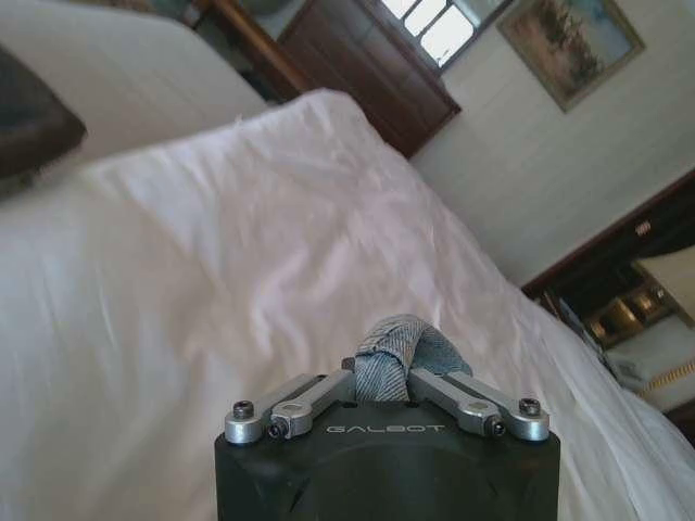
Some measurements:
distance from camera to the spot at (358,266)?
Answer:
0.62 m.
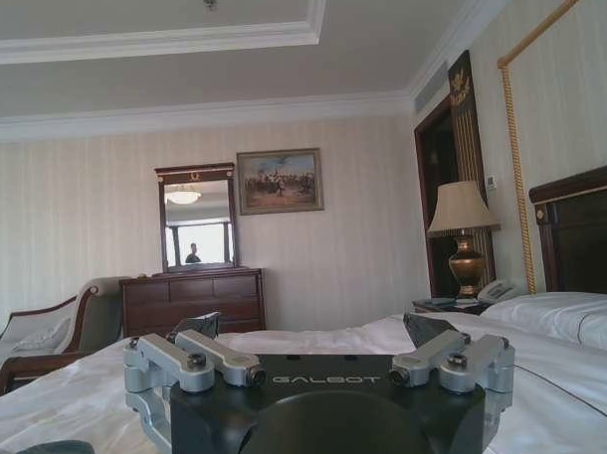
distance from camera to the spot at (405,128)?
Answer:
3.78 m.
